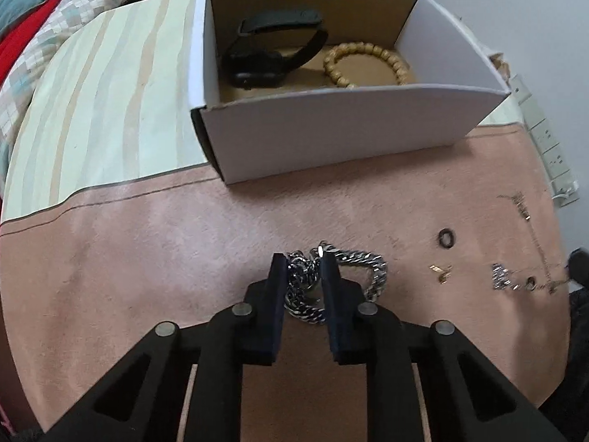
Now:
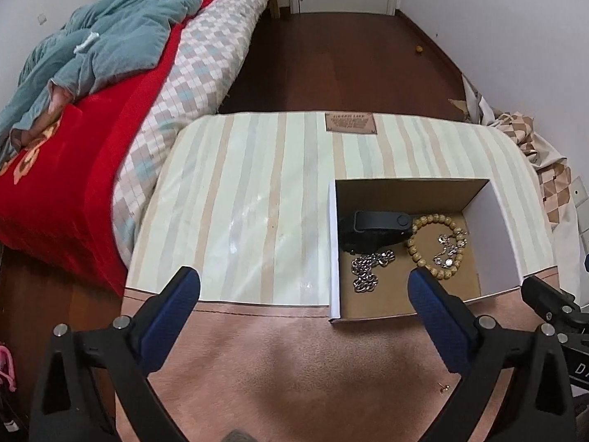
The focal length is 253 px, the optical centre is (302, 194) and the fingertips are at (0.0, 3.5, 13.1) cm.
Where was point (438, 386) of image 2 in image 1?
[434, 271]
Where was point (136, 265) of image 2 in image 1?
[7, 189]
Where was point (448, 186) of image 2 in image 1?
out of view
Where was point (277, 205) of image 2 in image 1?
[150, 63]
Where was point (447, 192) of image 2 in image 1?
[369, 8]
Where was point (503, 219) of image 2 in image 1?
[451, 22]
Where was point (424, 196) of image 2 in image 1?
[339, 15]
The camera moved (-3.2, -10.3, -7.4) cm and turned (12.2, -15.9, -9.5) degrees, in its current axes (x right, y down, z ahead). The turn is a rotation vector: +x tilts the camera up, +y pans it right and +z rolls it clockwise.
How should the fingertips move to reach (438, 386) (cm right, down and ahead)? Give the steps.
Same point in image 1: (434, 271)
Lens distortion: too large to triangulate
Depth ≈ 17.3 cm
Right of the camera ≈ 13.8 cm
Down from the camera ≈ 19.5 cm
Offset = (right, down, depth) - fingertips = (13.8, 19.5, 17.3) - (0.0, 3.5, 13.1) = (13.8, 16.0, 4.2) cm
Would the fingertips close on that exact spot? no
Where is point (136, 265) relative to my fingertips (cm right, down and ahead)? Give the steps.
Same point in image 1: (7, 189)
Lens distortion: too large to triangulate
Depth ≈ 25.6 cm
Right of the camera ≈ -20.5 cm
Down from the camera ≈ 8.9 cm
Offset = (right, down, depth) - fingertips = (-20.5, 8.9, 25.6) - (0.0, 3.5, 13.1) = (-20.5, 5.4, 12.5) cm
Would the fingertips close on that exact spot? no
